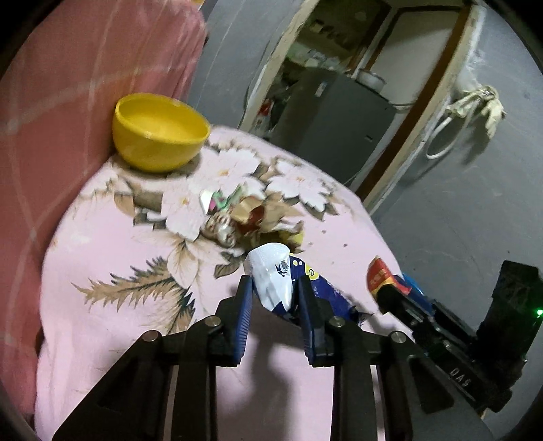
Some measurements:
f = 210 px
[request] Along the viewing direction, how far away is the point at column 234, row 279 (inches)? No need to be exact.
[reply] 7 in.
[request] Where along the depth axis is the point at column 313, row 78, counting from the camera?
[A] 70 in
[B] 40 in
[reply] B
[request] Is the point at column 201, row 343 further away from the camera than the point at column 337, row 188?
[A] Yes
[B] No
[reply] B
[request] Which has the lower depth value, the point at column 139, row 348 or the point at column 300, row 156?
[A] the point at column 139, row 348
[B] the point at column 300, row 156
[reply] A
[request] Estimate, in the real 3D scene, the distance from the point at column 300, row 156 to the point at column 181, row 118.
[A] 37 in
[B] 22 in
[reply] A
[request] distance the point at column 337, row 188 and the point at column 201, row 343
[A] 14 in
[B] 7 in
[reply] A
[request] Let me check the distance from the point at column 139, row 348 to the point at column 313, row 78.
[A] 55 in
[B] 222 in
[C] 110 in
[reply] A
